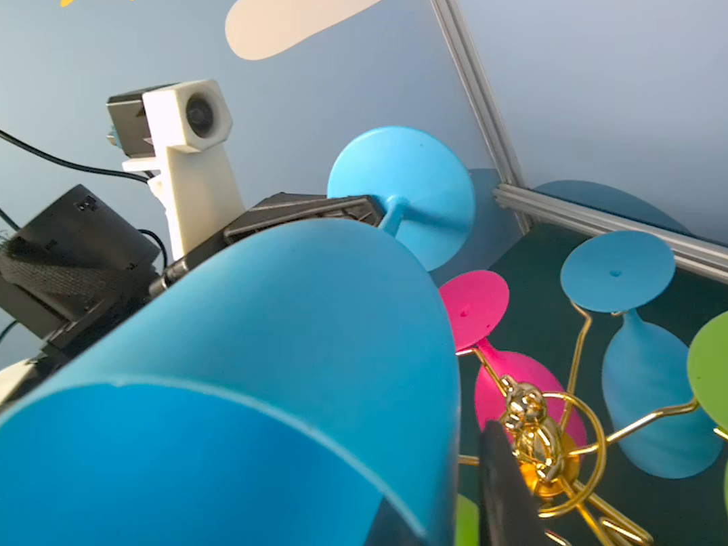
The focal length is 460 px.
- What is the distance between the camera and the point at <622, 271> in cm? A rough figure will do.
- 29cm
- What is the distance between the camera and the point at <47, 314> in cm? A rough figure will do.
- 30cm
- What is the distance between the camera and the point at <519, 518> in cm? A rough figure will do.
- 7cm
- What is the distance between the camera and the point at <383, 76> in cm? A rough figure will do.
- 76cm
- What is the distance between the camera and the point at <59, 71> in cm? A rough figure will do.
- 63cm
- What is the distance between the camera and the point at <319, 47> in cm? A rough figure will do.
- 71cm
